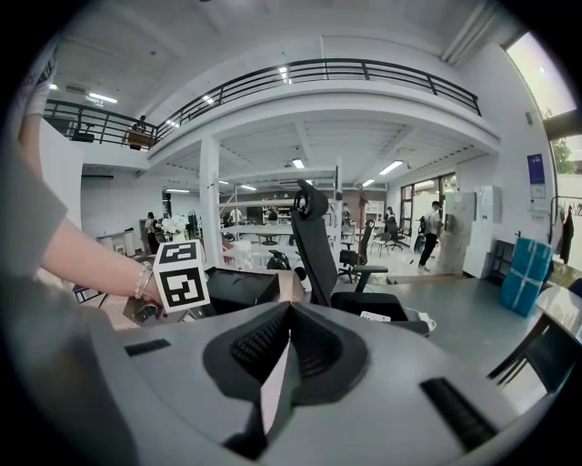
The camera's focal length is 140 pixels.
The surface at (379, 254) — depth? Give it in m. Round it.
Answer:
Approx. 4.03m.
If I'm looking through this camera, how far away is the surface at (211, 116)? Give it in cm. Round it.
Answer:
Approx. 166cm.
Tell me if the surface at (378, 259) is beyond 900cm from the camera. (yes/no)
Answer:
No.
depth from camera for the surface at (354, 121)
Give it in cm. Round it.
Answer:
Approx. 192cm.
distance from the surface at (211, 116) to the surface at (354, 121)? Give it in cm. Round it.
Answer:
Approx. 247cm.
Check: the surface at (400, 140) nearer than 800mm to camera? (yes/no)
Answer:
No.
